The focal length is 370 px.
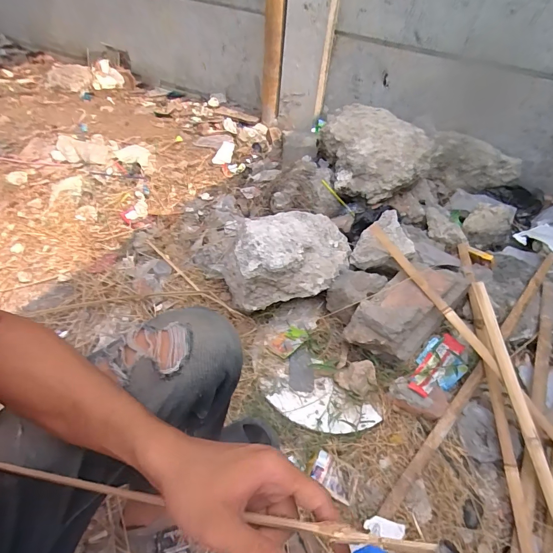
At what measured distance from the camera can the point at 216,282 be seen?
1.081m

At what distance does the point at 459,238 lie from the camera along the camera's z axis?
113.9 cm

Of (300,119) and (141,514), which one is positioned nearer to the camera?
(141,514)

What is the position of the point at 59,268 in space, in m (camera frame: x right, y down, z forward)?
(-0.631, -0.022, 1.061)

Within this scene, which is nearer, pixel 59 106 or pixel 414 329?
pixel 414 329

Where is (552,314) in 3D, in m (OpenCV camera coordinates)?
(0.717, 0.099, 0.950)

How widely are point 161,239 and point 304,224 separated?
46.3 cm

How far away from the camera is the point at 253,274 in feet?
2.835

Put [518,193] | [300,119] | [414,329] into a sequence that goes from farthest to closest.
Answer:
1. [300,119]
2. [518,193]
3. [414,329]

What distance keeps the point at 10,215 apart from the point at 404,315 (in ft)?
4.006

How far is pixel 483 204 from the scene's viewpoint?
3.938ft

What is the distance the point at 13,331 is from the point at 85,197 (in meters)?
1.008

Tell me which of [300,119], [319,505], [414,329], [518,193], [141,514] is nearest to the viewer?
[319,505]

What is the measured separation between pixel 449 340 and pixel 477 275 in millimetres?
250

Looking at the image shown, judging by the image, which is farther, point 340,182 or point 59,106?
point 59,106

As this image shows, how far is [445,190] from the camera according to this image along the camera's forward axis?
4.358 feet

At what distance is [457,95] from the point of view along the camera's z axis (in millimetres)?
1326

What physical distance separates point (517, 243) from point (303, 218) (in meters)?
0.711

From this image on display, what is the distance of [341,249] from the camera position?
1040mm

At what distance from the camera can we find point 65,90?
1625 mm

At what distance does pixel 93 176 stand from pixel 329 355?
1031 mm

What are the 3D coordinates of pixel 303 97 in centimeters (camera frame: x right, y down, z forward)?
(11.0, -74.4, 151.9)

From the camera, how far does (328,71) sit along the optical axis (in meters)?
1.441
